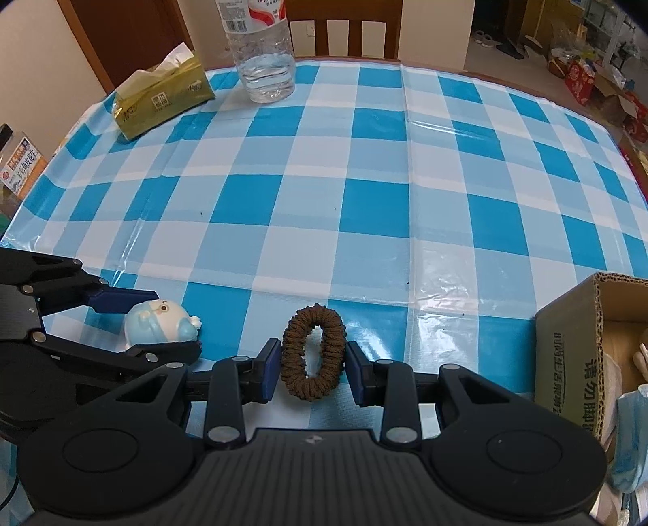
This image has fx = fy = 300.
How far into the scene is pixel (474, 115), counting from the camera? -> Approximately 285 mm.
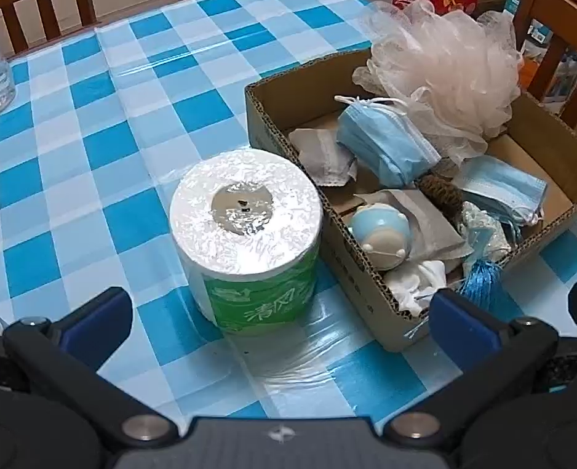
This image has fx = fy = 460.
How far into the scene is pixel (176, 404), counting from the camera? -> Approximately 316 mm.
